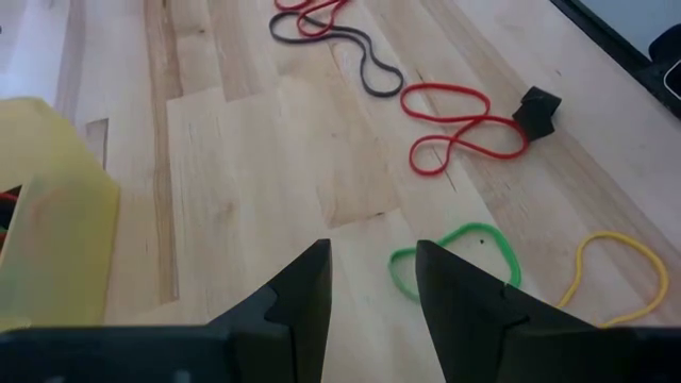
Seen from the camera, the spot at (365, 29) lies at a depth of 28.1 cm.
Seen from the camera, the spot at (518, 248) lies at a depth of 18.1 cm.
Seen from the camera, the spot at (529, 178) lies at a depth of 20.1 cm.
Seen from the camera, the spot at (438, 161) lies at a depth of 21.2 cm.
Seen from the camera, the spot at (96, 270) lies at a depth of 18.2 cm.
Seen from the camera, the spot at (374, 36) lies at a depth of 27.5 cm.
